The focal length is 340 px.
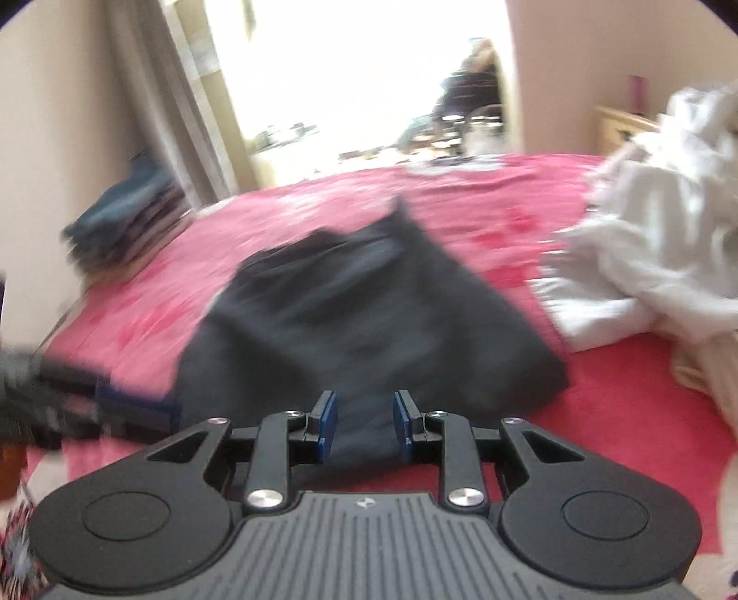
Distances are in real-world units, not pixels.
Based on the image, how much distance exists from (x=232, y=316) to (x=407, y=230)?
0.587 feet

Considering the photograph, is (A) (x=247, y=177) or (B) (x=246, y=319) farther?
(A) (x=247, y=177)

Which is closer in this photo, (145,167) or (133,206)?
(133,206)

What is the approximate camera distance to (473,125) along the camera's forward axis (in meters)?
1.577

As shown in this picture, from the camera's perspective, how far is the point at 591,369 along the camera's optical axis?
0.644 ft

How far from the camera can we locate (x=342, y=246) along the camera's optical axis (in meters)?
0.312

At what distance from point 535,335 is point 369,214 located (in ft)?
1.066

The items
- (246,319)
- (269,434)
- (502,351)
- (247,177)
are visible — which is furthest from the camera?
(247,177)

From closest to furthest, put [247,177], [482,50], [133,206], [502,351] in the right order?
[502,351] → [133,206] → [482,50] → [247,177]

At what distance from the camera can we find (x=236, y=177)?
1701 mm

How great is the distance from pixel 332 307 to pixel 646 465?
0.246 m

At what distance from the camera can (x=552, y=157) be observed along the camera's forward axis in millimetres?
534

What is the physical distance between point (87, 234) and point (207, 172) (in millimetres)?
1125

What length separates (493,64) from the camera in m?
1.303

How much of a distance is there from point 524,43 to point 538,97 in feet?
0.812

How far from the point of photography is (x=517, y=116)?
1.221 m

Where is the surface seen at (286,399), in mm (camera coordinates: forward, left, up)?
(218, 53, -55)

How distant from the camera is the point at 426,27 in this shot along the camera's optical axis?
1.487m

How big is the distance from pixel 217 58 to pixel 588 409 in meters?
2.096

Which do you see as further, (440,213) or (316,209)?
(316,209)

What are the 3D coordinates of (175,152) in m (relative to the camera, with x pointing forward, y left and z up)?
(1.279, 0.888, 0.759)

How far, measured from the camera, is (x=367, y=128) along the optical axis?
2.086m

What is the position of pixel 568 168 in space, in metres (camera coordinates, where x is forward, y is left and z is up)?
(0.481, -0.347, 0.255)
